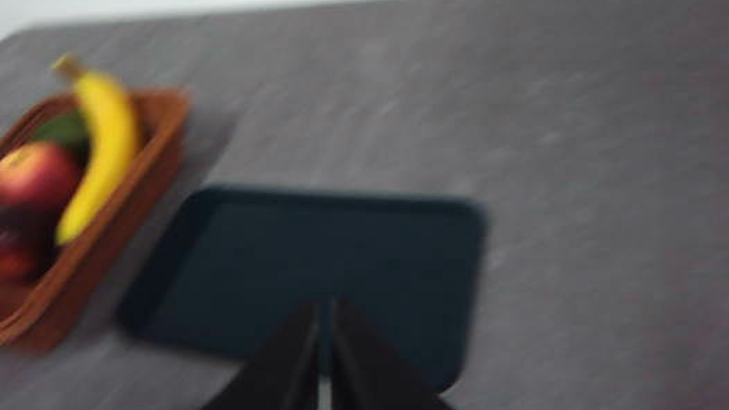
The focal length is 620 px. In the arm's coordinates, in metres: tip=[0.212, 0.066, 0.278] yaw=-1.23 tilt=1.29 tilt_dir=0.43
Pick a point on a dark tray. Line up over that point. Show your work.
Dark tray: pixel (311, 276)
Going straight down, the gripper lands: below the picture
Error right in the picture ~ -0.082 m
Error up in the picture ~ 0.242 m
Picture right, in the arm's axes = (cos(yaw), sin(yaw)) = (cos(-1.23), sin(-1.23)) = (0.334, -0.942)
Picture up, in the arm's axes = (-sin(yaw), cos(yaw)) = (0.942, 0.334)
Move = error right * picture right + error up * picture up = -0.082 * (0.334, -0.942) + 0.242 * (0.942, 0.334) = (0.201, 0.158) m
Goal = tip + move = (0.212, 0.066) + (0.201, 0.158) = (0.413, 0.224) m
Distance to move = sqrt(0.201**2 + 0.158**2) = 0.256 m
Already lined up (within 0.02 m)? 0.256 >= 0.02, so no
